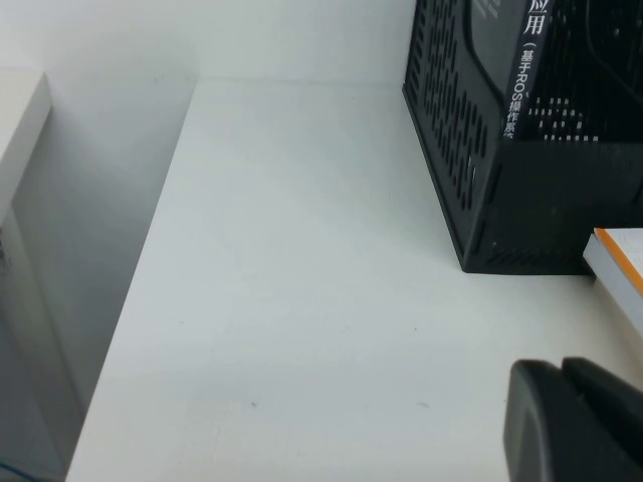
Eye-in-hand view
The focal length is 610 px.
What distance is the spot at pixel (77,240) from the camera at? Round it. 0.67 m
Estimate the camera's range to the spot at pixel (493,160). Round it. 0.33 m
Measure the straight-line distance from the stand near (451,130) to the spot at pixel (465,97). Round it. 0.03 m
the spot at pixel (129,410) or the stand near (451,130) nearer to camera The spot at pixel (129,410)
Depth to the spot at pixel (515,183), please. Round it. 0.34 m
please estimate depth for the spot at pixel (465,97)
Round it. 0.39 m
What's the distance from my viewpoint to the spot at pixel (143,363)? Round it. 0.30 m
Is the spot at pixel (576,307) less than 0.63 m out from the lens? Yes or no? Yes
